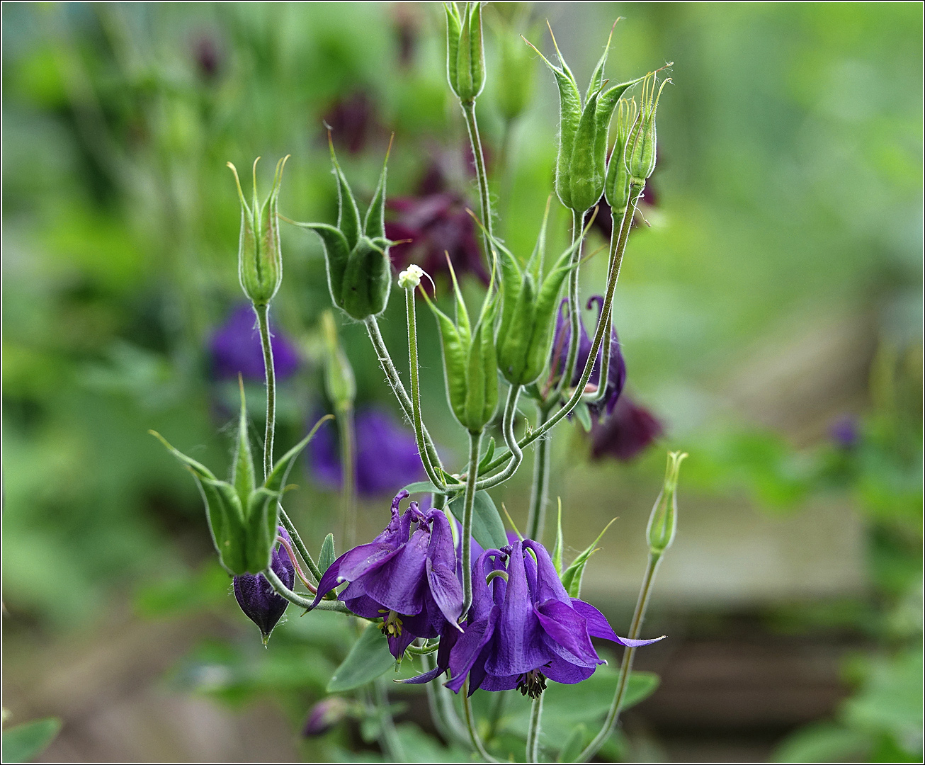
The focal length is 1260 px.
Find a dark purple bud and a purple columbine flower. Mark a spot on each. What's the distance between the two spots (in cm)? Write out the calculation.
Dark purple bud: pixel (263, 591), depth: about 21.3 cm
Purple columbine flower: pixel (523, 628), depth: about 20.6 cm
Gap across the image: about 4.4 cm
Depth gap = 21.3 - 20.6 = 0.7 cm
Total distance = sqrt(gap across the image^2 + depth gap^2) = sqrt(4.4^2 + 0.7^2) = 4.5 cm
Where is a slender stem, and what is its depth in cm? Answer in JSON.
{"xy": [594, 343], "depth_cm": 21.0}
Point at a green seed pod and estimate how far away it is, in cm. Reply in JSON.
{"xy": [583, 132], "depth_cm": 20.6}
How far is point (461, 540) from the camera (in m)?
0.21
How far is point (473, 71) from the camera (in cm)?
22.9
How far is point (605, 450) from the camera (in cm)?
31.9
